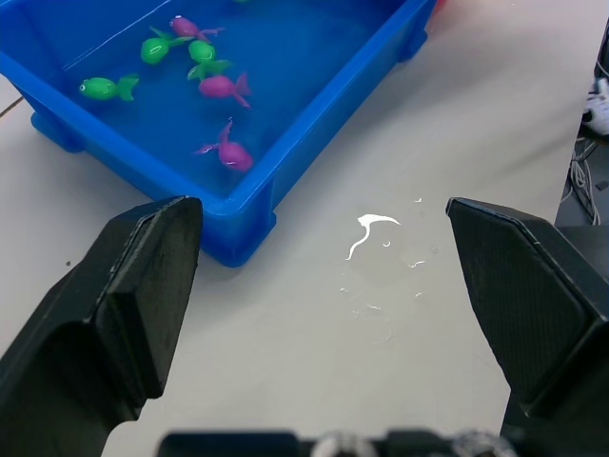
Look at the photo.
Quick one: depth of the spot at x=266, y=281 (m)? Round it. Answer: 0.23
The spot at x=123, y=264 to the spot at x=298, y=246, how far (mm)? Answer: 186
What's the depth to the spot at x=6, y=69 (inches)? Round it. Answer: 8
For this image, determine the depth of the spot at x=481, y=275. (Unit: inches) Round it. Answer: 3
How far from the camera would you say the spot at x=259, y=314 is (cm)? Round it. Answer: 22
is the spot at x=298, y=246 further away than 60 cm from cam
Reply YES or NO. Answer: NO.
